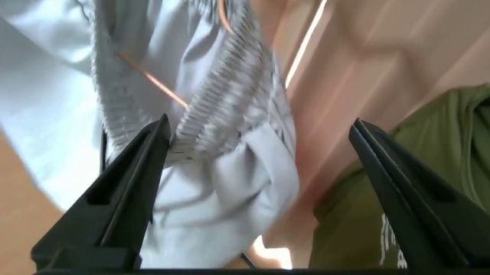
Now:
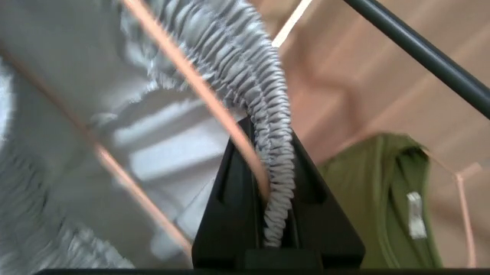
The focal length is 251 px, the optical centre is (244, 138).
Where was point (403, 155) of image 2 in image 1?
[482, 106]
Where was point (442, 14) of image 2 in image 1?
out of view
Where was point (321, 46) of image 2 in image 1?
[366, 12]
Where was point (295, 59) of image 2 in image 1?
[340, 32]
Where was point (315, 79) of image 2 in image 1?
[365, 47]
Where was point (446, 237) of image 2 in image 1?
out of view
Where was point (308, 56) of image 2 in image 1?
[353, 25]
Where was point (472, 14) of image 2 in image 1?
out of view
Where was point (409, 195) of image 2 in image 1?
out of view
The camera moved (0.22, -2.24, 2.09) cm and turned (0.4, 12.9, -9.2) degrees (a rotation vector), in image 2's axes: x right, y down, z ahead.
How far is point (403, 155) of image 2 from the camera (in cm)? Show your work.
In image 1: (482, 106)
Lens distortion: small
Corrected for the turn = (482, 106) rotated by (-0.4, -12.9, 9.2) degrees = (394, 141)
Disparity in y = 141 − 155 = -14 px
Pixels from centre = 141 − 138 = 3 px
Depth = (focal length × move down − pixels from centre × move ahead) ÷ disparity = (251 × (-2.24) − 3 × 2.09) ÷ (-14) = (-562.24 − 6.27) ÷ (-14) = -568.51 ÷ (-14) = 40.6 cm
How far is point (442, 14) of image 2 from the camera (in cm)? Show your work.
In image 1: out of view, so can't triangulate
Depth by eye ≈ 38.4 cm
